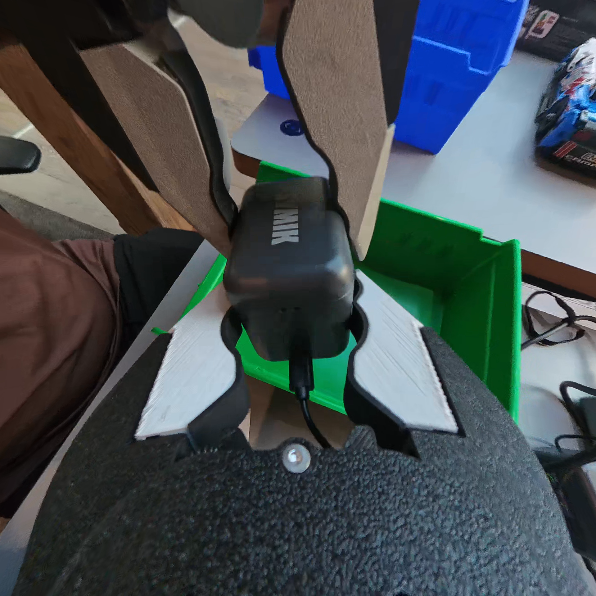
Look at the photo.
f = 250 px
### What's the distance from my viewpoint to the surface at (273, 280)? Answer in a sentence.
The depth is 3.3 inches.

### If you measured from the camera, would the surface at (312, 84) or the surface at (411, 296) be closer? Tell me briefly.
Should be the surface at (312, 84).

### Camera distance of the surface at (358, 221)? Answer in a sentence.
It's 4.2 inches away.

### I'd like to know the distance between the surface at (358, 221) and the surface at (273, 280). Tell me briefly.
Around 1.9 inches, point to point.

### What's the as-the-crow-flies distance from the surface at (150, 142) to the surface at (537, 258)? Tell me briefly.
roughly 14.7 inches

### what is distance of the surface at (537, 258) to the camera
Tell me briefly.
About 11.0 inches from the camera.

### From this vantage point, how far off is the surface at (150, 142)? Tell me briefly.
Depth: 3.3 inches.

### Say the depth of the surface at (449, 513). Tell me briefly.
Around 1.7 inches.

